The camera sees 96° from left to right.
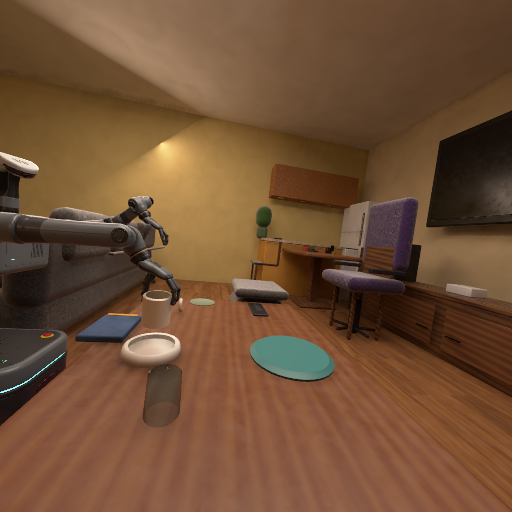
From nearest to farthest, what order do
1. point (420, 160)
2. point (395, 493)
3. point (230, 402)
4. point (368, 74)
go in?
1. point (395, 493)
2. point (230, 402)
3. point (368, 74)
4. point (420, 160)

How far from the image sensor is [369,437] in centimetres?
51.5

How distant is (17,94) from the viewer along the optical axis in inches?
134.51

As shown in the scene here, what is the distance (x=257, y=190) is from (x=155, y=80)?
2.128 metres

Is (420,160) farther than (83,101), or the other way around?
(83,101)

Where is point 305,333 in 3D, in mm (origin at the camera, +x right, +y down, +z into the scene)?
(237, 371, 1090)

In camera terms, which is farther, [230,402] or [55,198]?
[55,198]

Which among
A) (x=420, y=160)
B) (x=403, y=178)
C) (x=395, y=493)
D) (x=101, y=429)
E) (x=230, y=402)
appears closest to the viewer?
(x=395, y=493)

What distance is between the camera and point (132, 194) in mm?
3806

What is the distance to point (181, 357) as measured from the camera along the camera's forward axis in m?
0.756

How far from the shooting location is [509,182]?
2.062 m

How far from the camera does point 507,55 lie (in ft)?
7.117

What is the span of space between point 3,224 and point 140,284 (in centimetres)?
306.2

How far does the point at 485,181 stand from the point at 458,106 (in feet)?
4.217

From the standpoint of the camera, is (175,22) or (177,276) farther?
(177,276)

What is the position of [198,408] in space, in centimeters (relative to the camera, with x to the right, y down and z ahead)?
(-13.7, 36.4, 54.3)

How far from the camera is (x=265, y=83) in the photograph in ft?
9.619

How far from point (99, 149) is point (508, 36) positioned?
502.3cm

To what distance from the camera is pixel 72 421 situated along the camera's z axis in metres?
0.468

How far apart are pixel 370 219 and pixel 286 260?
1.484m

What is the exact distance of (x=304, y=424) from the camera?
53.1 cm

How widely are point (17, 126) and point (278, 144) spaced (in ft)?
13.419

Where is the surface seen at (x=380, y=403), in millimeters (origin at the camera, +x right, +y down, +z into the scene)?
(349, 413, 638)
